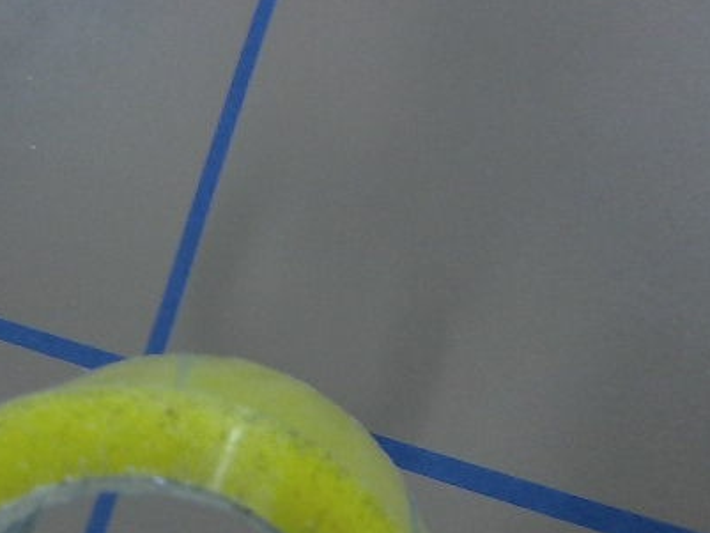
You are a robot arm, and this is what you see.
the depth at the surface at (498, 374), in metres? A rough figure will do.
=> Maybe 0.33 m.
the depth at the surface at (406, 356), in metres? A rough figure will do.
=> Maybe 0.35 m.
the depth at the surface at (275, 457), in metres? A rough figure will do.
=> Maybe 0.11 m.
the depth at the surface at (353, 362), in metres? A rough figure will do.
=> Maybe 0.35 m.
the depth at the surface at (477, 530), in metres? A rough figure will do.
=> Maybe 0.32 m.
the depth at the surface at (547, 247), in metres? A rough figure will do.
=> Maybe 0.34 m.
